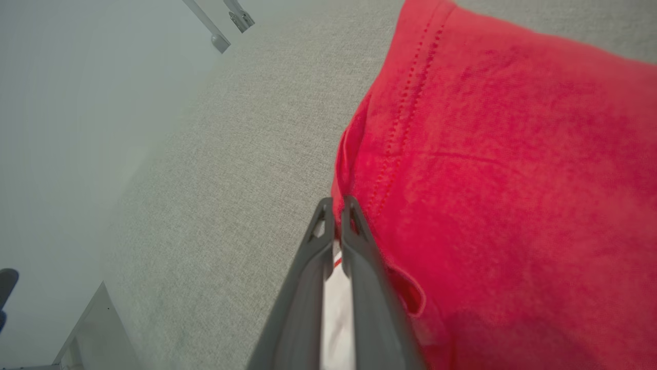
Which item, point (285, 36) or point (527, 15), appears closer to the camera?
point (527, 15)

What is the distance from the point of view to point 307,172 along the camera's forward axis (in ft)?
0.70

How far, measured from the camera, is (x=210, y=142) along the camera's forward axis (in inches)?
12.30

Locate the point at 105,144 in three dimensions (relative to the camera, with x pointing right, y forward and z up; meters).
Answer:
(-0.517, 0.577, 0.089)

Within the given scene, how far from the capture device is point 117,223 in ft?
1.10

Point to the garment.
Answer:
[514, 179]

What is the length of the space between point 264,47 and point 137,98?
0.52 metres

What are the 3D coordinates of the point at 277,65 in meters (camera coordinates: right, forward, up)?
(-0.065, 0.334, 0.155)

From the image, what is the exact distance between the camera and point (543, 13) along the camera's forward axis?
0.20 m

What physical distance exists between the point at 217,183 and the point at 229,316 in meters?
0.13

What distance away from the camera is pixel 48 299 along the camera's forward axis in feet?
1.56

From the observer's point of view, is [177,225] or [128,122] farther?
[128,122]

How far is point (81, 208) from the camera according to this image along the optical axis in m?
0.48

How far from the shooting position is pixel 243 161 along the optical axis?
0.863ft

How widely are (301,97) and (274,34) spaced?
0.662 ft

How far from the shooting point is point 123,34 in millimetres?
654

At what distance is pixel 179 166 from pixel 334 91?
21.9 cm

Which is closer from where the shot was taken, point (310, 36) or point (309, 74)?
point (309, 74)
